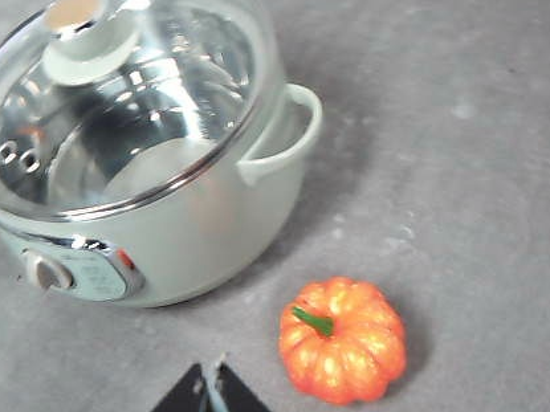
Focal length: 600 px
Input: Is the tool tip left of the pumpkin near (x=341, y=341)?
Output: yes
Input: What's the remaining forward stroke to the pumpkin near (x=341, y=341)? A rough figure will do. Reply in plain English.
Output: Looking down the gripper's axis, the fingertips are behind the pumpkin near (x=341, y=341) by 21 cm.
